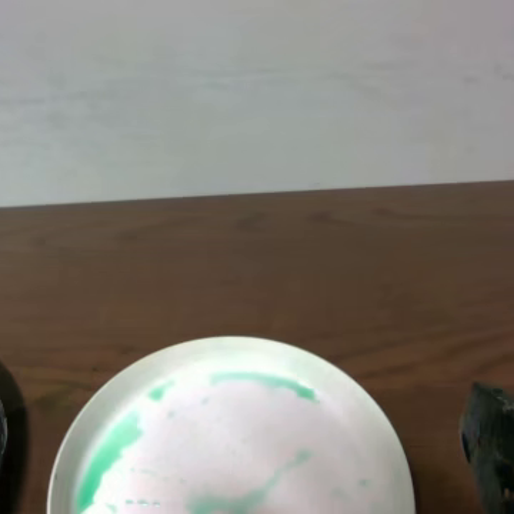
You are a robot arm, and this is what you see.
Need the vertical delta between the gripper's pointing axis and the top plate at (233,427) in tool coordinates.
Should be 5.6 inches down.
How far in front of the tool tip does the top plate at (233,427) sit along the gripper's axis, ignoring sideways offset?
Looks like 5.6 inches.
